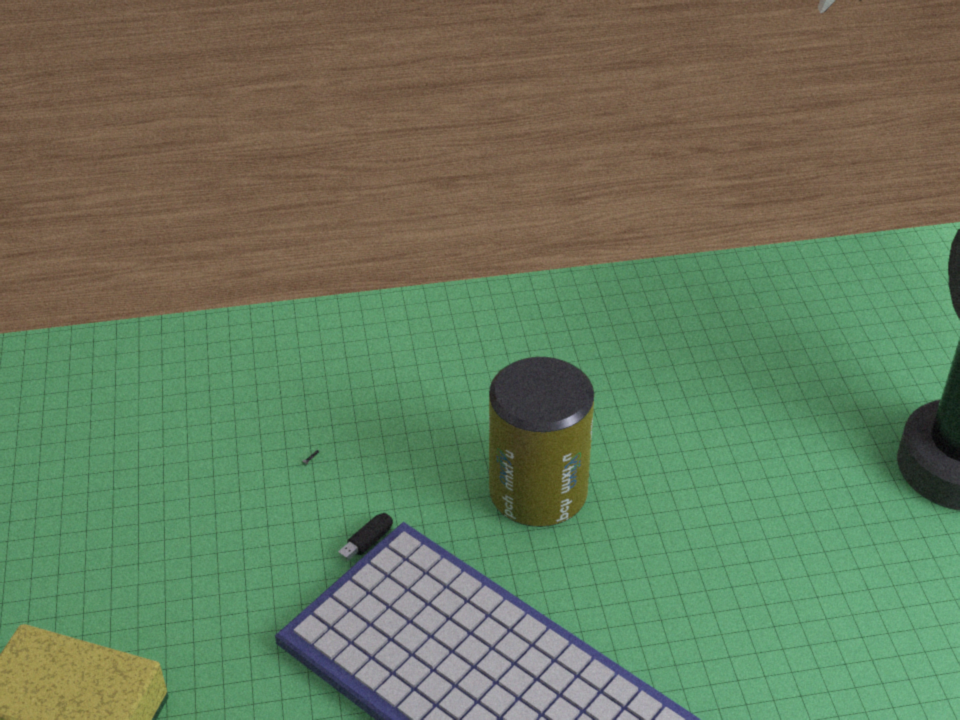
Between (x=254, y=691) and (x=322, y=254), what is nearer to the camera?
(x=254, y=691)

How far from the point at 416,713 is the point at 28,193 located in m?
2.247

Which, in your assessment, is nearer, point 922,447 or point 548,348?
point 922,447

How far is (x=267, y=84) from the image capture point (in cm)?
319.1

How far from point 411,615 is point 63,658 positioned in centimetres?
22.9

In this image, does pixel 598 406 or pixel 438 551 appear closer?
pixel 438 551

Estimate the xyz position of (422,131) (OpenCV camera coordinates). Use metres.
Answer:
(-0.123, -0.490, 3.054)

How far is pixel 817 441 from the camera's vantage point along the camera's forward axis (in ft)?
3.640

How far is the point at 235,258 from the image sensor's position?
2751 millimetres

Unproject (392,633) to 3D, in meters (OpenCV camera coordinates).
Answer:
(-0.059, 0.185, 0.962)

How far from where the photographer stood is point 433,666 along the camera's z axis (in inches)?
37.13

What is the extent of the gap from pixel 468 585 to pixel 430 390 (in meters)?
0.212

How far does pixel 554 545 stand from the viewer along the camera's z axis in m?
1.037

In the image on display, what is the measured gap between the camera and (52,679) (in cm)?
91.1

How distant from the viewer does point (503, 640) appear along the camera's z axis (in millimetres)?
957

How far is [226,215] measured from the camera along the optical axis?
2848 millimetres

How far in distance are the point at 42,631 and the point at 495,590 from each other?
0.304 meters

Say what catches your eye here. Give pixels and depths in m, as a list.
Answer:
- can (540, 440): 0.980 m
